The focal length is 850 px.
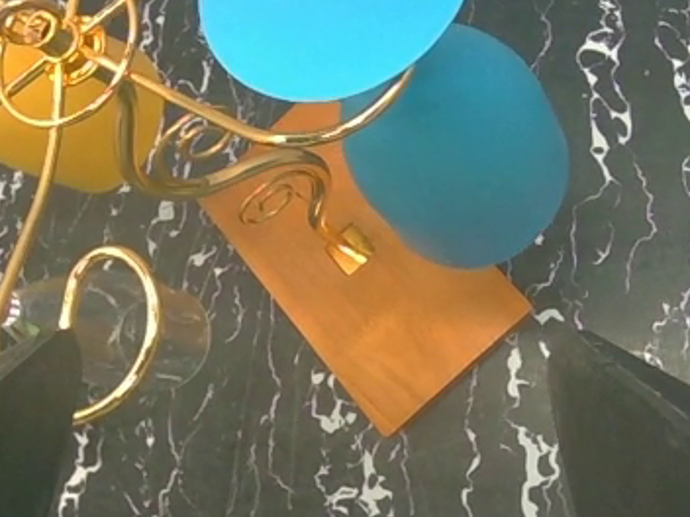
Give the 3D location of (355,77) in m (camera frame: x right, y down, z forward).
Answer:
(0.002, -0.044, 0.204)

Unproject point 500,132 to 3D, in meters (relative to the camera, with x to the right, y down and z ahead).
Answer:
(0.053, -0.043, 0.289)

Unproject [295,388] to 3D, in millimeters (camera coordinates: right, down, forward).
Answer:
(-34, 86, 565)

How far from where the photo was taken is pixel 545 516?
499 millimetres

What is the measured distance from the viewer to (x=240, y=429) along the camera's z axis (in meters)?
0.573

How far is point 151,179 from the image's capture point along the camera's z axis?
0.360 meters

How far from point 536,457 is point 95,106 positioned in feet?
1.153

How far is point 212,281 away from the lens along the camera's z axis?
0.601 m

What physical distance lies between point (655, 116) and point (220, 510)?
0.376 m

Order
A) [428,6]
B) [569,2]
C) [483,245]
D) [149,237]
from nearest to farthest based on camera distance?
1. [428,6]
2. [483,245]
3. [569,2]
4. [149,237]

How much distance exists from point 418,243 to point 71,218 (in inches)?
15.54

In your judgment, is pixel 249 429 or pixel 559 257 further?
pixel 249 429

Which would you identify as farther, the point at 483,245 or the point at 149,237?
the point at 149,237

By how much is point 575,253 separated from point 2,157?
13.00 inches

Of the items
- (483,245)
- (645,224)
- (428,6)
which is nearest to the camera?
(428,6)

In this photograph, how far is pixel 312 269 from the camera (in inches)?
21.89

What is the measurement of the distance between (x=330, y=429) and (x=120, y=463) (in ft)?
0.521

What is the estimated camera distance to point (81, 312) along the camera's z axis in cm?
22.4

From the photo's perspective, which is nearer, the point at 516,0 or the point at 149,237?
the point at 516,0

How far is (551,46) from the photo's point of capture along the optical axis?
0.552 meters

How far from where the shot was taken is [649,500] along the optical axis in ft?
0.346

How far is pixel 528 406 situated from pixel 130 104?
31.4 cm

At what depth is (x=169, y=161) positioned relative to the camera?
2.061 feet
